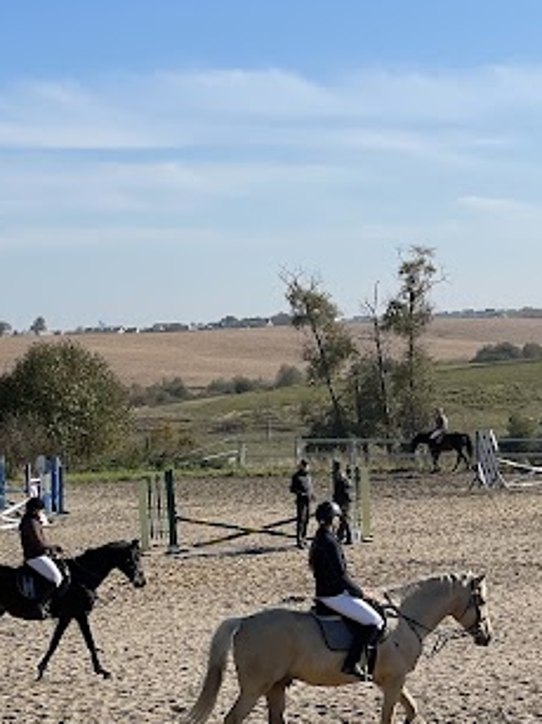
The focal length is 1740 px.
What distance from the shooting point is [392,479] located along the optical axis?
145 feet

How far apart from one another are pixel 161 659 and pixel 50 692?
194cm

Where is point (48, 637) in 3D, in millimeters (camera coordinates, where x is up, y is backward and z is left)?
(-3317, -20965, 2673)

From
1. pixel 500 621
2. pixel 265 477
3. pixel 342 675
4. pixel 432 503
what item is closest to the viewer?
pixel 342 675

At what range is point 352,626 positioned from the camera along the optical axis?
44.0 ft

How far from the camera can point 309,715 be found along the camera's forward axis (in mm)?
15557

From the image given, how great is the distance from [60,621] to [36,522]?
1.10 m

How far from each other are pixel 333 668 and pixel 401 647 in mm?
579

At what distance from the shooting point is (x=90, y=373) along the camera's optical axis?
5328cm

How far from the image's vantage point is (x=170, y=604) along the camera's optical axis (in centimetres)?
2354

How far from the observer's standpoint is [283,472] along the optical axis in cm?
4605

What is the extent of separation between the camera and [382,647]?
13.5 m

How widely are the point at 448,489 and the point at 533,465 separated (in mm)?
2670

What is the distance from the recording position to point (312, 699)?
53.9 feet

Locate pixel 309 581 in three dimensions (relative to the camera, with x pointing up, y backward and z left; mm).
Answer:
(-3136, -24775, -555)

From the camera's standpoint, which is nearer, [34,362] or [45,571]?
[45,571]

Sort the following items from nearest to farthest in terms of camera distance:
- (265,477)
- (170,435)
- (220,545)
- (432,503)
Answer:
(220,545)
(432,503)
(265,477)
(170,435)

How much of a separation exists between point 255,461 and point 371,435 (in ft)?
22.6

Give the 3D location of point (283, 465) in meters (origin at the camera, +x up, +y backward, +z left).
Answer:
(-2.89, -48.36, -0.36)

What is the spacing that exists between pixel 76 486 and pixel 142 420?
30.8m

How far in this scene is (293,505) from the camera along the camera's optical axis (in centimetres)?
3777

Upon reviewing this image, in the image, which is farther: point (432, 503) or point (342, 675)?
point (432, 503)

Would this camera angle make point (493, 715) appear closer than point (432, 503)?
Yes
